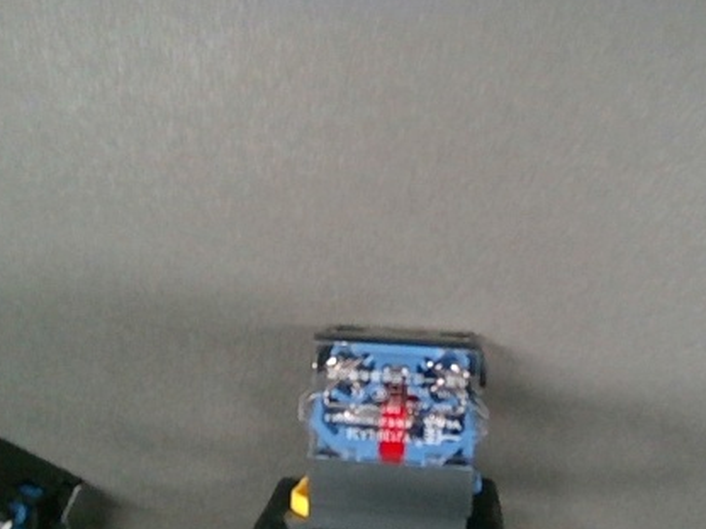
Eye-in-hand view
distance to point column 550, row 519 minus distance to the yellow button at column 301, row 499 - 2.1 cm.
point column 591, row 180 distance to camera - 15.3 cm.
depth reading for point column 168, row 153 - 16.9 cm.
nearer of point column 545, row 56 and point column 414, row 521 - Point column 414, row 521.
